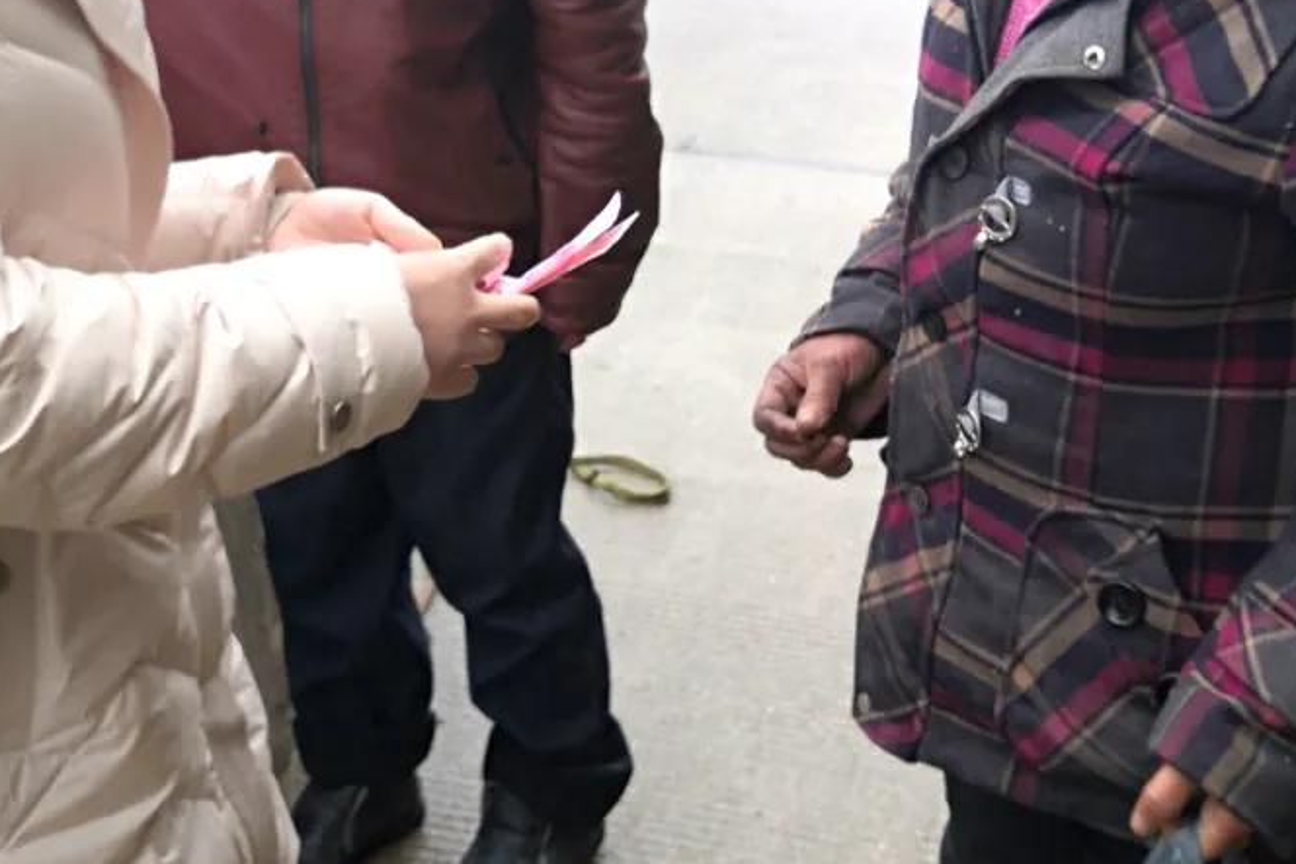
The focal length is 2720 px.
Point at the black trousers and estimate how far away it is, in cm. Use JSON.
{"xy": [481, 570], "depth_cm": 227.0}
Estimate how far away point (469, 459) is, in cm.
222.8
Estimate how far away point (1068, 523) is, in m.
1.598
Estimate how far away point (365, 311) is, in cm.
138.6
